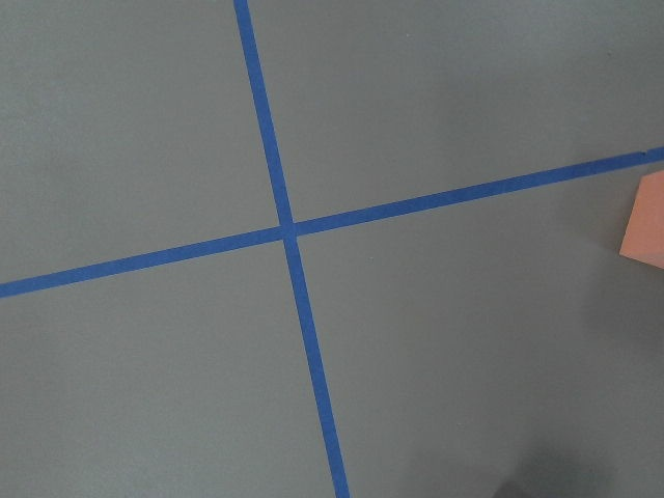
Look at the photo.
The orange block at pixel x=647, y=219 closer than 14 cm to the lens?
No.
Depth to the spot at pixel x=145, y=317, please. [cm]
35.0
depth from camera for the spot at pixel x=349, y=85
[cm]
35.2
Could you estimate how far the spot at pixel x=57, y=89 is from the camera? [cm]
35.1
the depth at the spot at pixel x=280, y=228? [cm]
35.1
